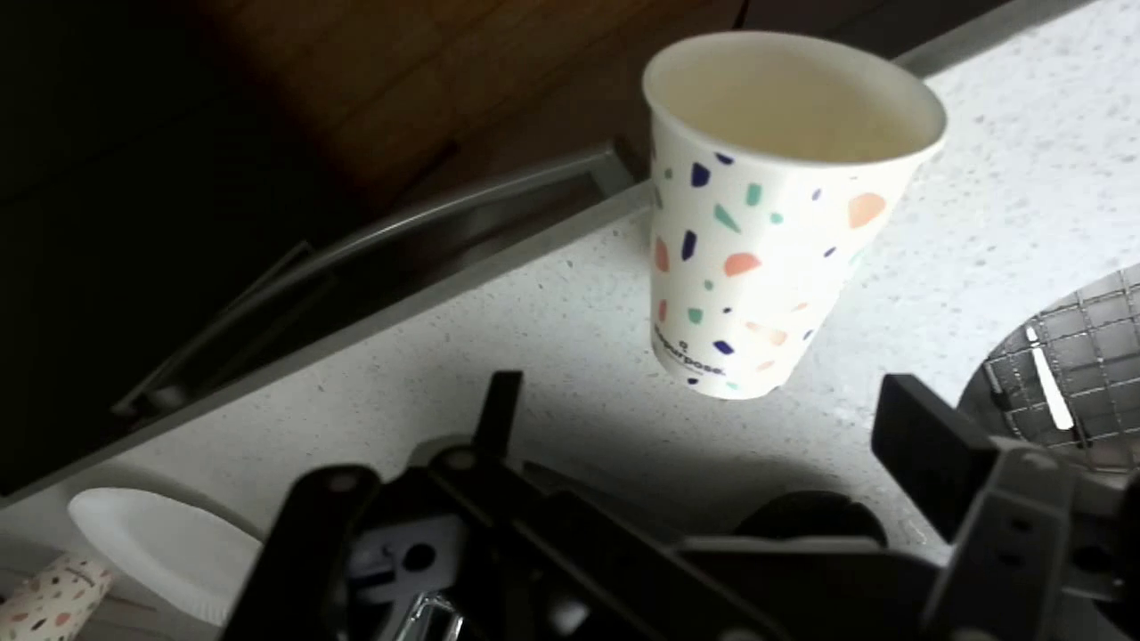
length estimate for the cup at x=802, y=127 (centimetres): 10.9
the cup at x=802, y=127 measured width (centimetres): 7.3
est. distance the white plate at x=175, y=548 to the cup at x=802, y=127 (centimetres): 67.3
